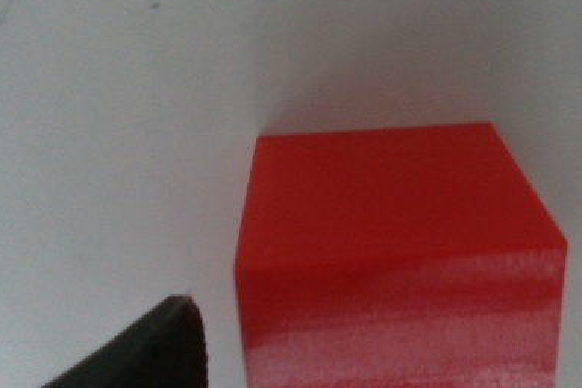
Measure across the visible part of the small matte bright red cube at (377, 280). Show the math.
True size ≈ 4.8 cm
Endpoints: (235, 280), (564, 280)
Size in pixels = 564 − 235 = 329 px
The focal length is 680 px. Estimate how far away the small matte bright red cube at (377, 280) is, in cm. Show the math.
Depth = focal length × true size ÷ size in pixels = 680 × 4.8 ÷ 329 = 9.9 cm
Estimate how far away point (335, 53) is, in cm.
13.3
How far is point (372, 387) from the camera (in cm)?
10.6
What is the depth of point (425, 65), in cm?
13.5
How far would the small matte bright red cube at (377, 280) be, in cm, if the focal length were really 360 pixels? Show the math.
Depth = focal length × true size ÷ size in pixels = 360 × 4.8 ÷ 329 = 5.3 cm
